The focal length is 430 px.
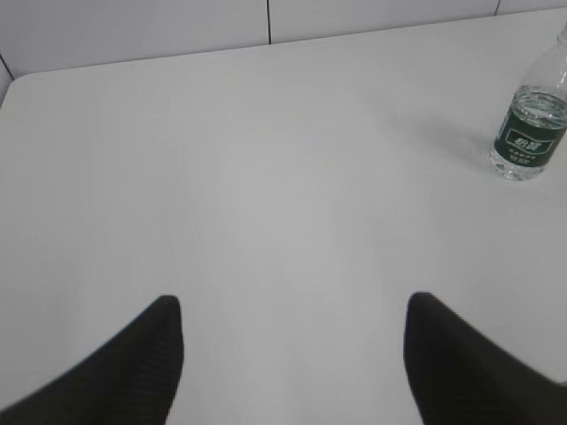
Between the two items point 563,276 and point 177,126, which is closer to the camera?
point 563,276

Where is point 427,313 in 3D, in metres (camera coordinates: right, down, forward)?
(0.034, 0.028, 0.104)

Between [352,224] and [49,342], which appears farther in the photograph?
[352,224]

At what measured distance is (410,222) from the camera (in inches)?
17.54

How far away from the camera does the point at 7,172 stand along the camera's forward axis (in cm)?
52.6

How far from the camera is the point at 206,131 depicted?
561mm

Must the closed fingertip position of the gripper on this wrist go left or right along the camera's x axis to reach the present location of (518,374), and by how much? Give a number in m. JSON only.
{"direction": "right", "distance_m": 0.040}

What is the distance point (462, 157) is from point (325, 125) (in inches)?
6.58

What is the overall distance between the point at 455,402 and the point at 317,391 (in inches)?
10.70

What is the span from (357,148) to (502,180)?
0.162 metres

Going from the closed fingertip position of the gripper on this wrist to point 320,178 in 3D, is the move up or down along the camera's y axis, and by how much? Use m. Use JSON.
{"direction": "up", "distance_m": 0.058}

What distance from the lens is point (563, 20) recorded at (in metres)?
0.710

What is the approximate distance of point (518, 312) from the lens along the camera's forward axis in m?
0.375

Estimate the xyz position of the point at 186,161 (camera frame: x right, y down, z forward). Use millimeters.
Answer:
(-117, -44, 524)

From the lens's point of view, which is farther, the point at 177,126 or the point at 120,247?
the point at 177,126

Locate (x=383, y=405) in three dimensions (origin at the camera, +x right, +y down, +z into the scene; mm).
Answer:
(75, 156, 330)

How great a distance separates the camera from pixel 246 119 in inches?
22.64

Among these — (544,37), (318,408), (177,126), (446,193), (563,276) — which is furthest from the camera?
(544,37)

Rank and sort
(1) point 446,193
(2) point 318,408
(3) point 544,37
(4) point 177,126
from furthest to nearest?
1. (3) point 544,37
2. (4) point 177,126
3. (1) point 446,193
4. (2) point 318,408

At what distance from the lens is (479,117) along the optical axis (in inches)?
21.82

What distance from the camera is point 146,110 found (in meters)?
0.597

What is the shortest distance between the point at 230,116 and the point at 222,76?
0.323 feet

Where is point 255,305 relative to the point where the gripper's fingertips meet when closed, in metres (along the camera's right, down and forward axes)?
(-0.028, 0.061, 0.272)

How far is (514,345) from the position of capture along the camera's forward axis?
35.5cm

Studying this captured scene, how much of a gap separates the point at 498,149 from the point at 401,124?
0.121m

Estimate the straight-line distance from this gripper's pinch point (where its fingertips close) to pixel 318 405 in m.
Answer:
0.246

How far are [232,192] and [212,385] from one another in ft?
0.684
